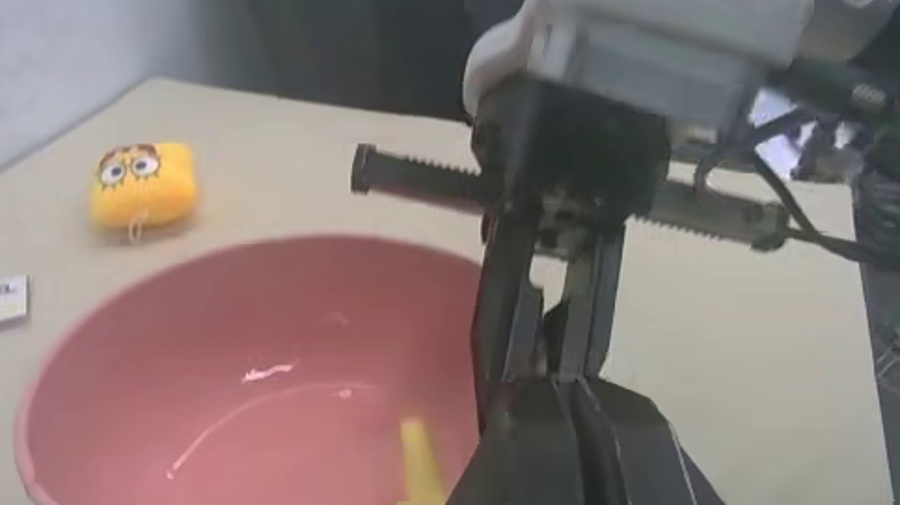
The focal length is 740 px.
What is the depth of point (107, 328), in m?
0.217
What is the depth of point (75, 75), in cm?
71.6
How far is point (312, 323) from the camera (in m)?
0.255
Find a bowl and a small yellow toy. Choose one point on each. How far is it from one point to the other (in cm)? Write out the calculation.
Bowl: at (239, 446), depth ≈ 23.7 cm
Small yellow toy: at (140, 185), depth ≈ 54.3 cm
Difference across the image ≈ 24.5 cm
Depth difference = 54.3 − 23.7 = 30.6 cm
Total distance = √(difference across the image² + depth difference²) = √(24.5² + 30.6²) = 39.2 cm
